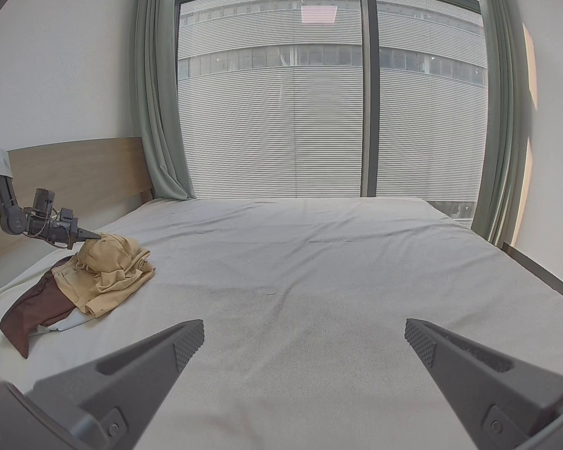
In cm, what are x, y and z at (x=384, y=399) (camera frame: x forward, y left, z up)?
(26.0, -15.1, -27.3)

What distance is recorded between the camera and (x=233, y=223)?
40.68 inches

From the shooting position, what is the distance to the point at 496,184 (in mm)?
1120

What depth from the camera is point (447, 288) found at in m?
0.473

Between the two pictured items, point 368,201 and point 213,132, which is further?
point 213,132

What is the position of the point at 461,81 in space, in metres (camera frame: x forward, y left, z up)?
(1.065, -1.300, 1.053)

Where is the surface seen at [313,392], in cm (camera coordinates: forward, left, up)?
(29.4, -4.5, -26.8)

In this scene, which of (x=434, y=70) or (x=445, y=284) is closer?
(x=445, y=284)

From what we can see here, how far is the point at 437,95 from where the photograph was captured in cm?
113.9

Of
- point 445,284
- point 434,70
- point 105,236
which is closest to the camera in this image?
point 445,284

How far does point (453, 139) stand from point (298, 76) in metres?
1.229

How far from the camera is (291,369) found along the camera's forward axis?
340 millimetres

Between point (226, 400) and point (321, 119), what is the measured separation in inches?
61.02

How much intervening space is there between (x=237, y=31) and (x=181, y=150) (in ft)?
3.133

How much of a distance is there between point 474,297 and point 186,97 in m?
1.926

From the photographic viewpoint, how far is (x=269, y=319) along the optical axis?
0.460 metres

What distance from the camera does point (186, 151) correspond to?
1.539m

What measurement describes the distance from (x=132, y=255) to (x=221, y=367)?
46.3 centimetres

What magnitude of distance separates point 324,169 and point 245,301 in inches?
48.06

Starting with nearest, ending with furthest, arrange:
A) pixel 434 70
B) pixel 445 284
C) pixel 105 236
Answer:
pixel 445 284 < pixel 105 236 < pixel 434 70

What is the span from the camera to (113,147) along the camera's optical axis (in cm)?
114.3

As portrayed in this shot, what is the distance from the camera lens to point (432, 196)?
4.550 feet

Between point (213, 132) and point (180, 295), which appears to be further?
point (213, 132)
